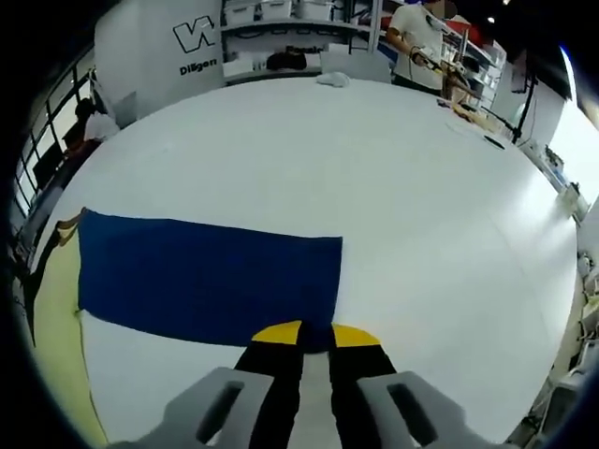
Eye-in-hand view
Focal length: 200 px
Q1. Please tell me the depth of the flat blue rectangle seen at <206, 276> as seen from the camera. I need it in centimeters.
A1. about 13.3 centimeters

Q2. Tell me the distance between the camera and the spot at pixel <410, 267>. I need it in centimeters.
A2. about 14.8 centimeters

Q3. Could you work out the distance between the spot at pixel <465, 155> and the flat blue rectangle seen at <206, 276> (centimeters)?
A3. about 48.5 centimeters

